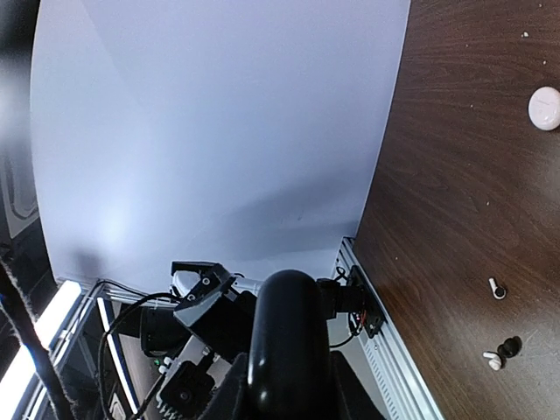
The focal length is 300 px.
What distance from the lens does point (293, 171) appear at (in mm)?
722

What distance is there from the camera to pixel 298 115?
66.7 centimetres

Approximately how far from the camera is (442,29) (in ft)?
1.408

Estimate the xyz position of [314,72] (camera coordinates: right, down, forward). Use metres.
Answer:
(0.069, -0.312, 0.631)

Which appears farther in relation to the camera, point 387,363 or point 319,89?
point 319,89

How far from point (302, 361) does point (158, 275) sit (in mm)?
841

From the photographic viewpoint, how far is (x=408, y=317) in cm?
47.5

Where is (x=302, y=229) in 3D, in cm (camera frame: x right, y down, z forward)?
(4.8, 5.7, 79.0)

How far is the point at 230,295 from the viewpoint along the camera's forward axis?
27.8 centimetres

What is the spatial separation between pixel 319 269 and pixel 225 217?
1.026 feet

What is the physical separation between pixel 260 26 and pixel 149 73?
27.7 cm

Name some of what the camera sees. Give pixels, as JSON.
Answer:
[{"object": "pink case", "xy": [544, 108]}]

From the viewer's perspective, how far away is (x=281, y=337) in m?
0.073

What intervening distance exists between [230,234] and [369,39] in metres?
0.604

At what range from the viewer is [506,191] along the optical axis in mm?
301

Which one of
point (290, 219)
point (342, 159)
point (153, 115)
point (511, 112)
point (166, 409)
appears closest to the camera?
point (166, 409)

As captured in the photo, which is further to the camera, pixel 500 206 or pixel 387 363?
pixel 387 363

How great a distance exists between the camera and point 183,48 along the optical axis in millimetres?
580
